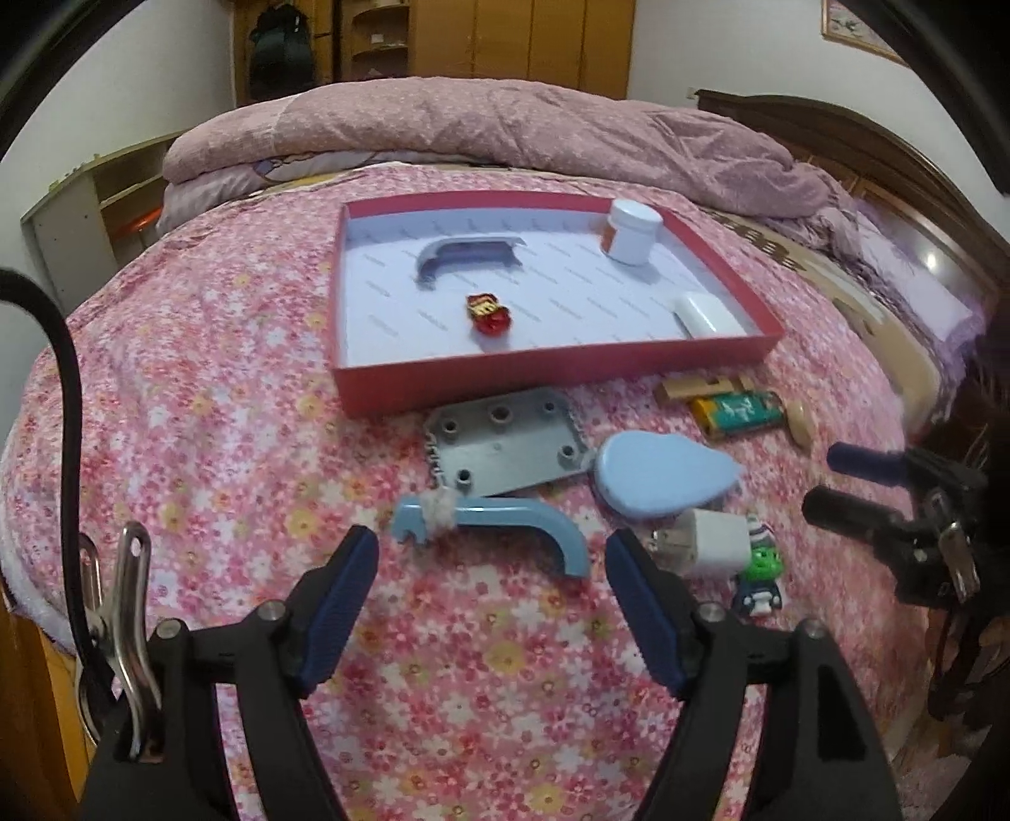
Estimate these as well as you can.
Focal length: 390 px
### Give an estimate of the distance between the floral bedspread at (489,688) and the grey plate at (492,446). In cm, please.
9.7 cm

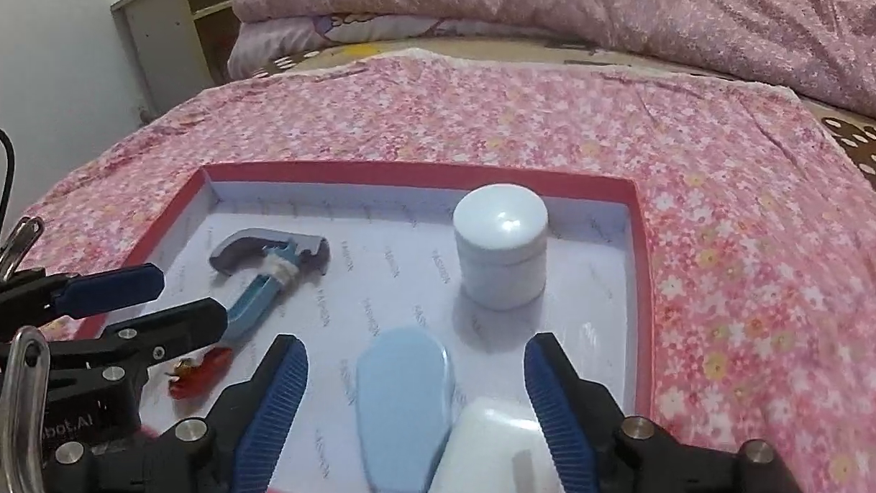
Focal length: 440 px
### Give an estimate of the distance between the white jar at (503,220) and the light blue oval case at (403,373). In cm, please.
7.5 cm

